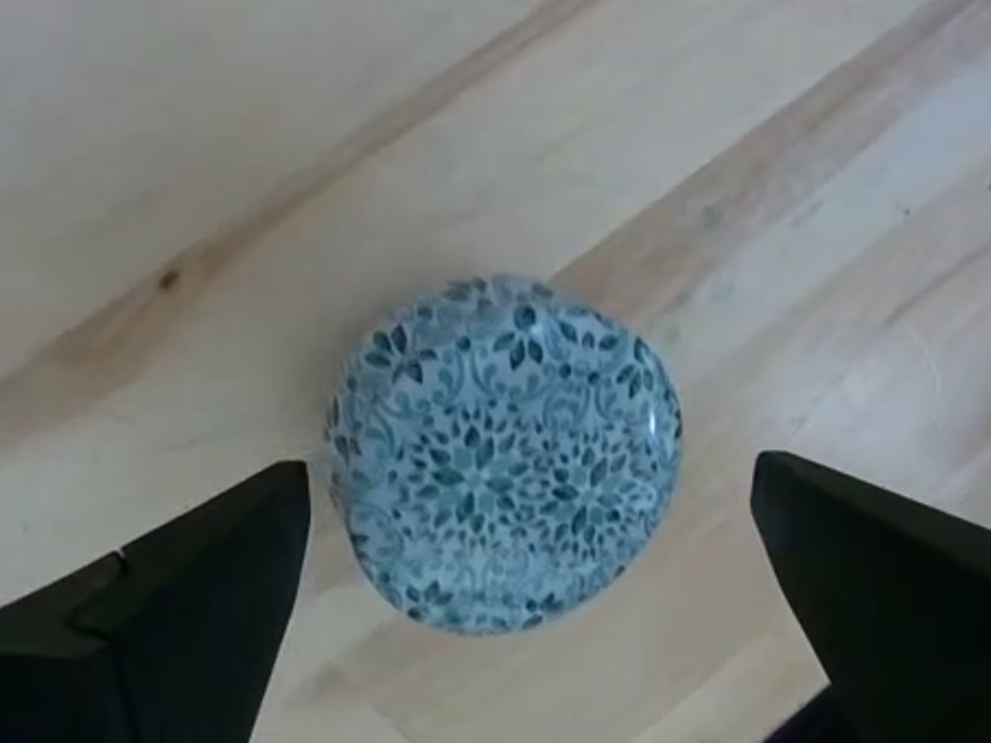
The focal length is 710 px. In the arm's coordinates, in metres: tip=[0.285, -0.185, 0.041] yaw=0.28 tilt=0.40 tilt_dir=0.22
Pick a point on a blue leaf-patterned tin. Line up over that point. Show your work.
Blue leaf-patterned tin: pixel (504, 449)
Going straight down, the gripper lands at: (502, 455)
Error right in the picture ≈ 0.000 m
Error up in the picture ≈ 0.001 m
Picture right, in the arm's axes = (cos(yaw), sin(yaw)) = (cos(0.28), sin(0.28)) = (0.961, 0.276)
Picture up, in the arm's axes = (-sin(yaw), cos(yaw)) = (-0.276, 0.961)
Move = error right × picture right + error up × picture up = 0.000 × (0.961, 0.276) + 0.001 × (-0.276, 0.961) = (0.000, 0.001) m
Goal = tip + move = (0.285, -0.185) + (0.000, 0.001) = (0.285, -0.184) m
Distance to move = √(0.000² + 0.001²) = 0.001 m
Lined up before moving (within 0.02 m)? 0.001 < 0.02, so yes
